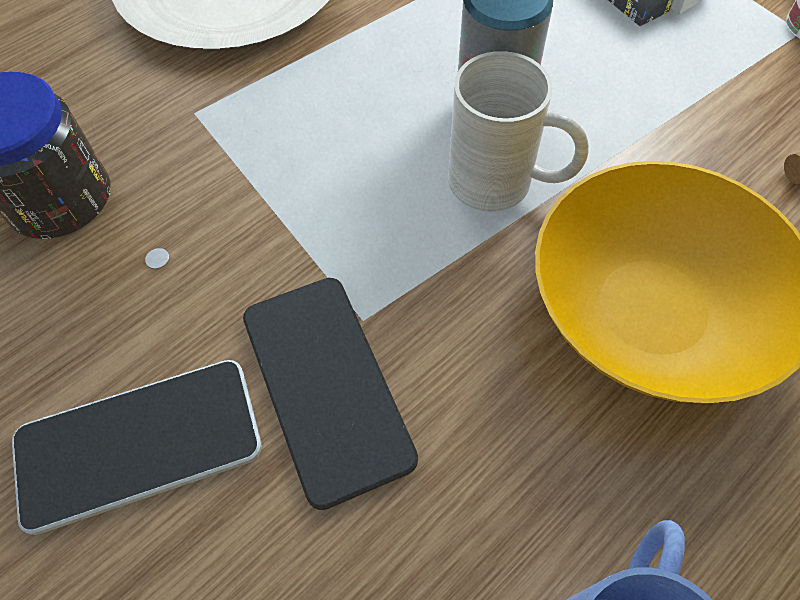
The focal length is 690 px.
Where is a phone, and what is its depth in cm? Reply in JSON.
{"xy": [329, 394], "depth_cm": 47.5}
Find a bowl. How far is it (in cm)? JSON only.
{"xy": [673, 281], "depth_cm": 51.9}
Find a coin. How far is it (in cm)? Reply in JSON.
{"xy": [157, 258], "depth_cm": 53.9}
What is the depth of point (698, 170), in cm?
50.7
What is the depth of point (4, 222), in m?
0.561
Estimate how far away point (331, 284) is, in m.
0.518
